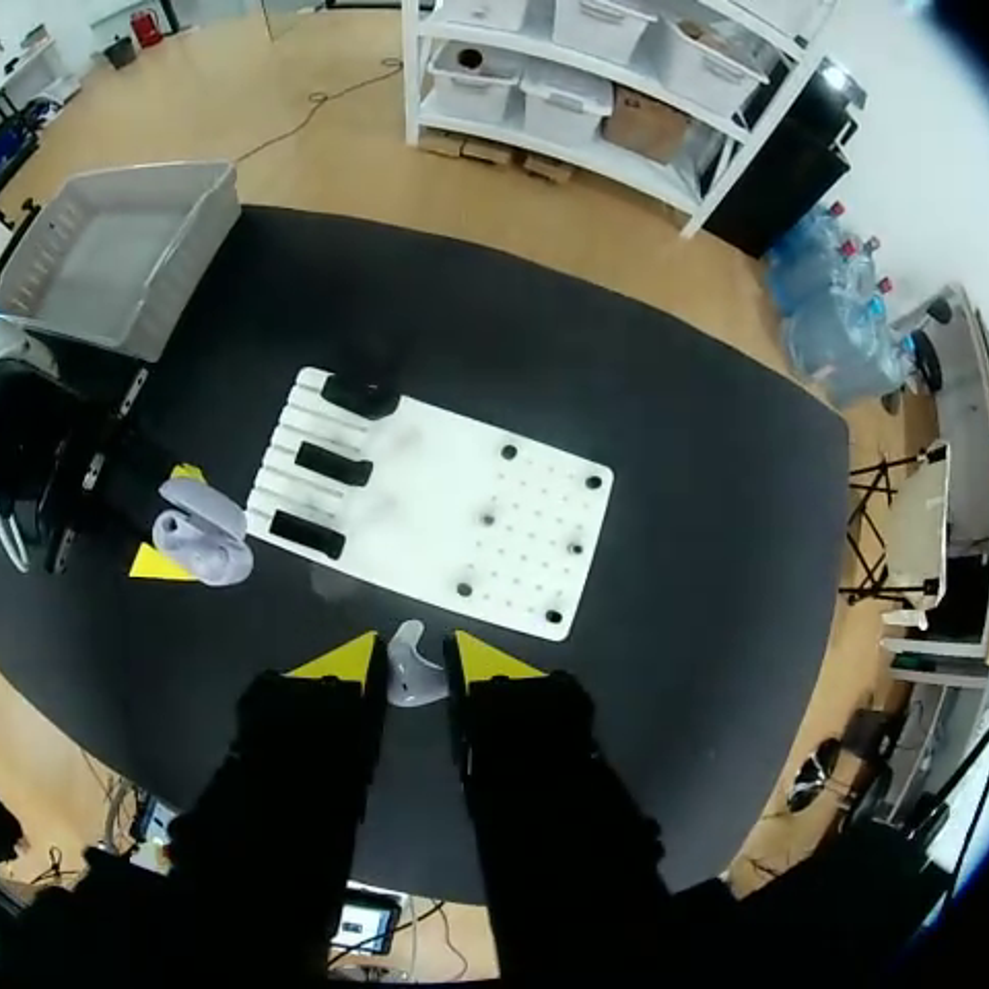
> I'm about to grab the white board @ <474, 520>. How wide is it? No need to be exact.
It measures about 6 inches.
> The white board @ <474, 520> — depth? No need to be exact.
14 inches or so.
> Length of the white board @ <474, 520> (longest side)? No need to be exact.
That's around 12 inches.
